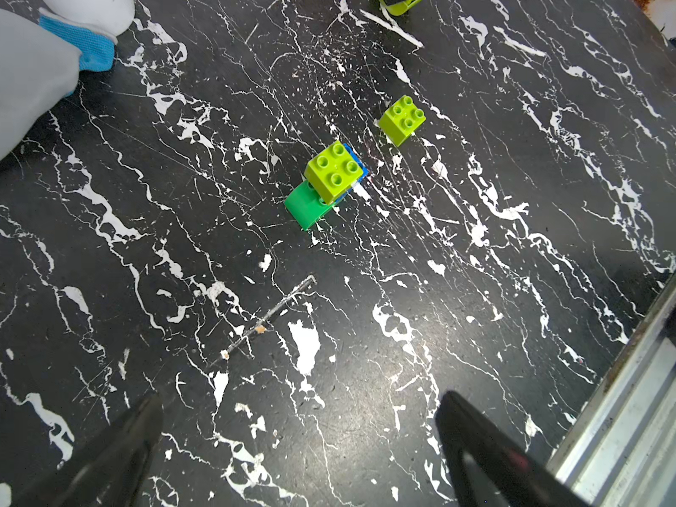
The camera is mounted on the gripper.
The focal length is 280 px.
**Question:** Need depth of pixel 340,279 from the camera. Roughly is fine.
**Answer:** ~259 mm

**Question:** How far back from the lens is pixel 96,356? Roughly is fine.
**Answer:** ~194 mm

**Question:** Can you estimate how far pixel 58,17 is from pixel 340,279? Roughly is fine.
**Answer:** ~318 mm

**Question:** From the camera's viewpoint, is pixel 385,32 closer in than pixel 289,483?
**Answer:** Nope

**Question:** More than 200 mm between the camera and pixel 557,160?
**Answer:** Yep

**Question:** I'm wondering how far pixel 557,160 is from pixel 58,233. Roughly is fine.
**Answer:** ~502 mm

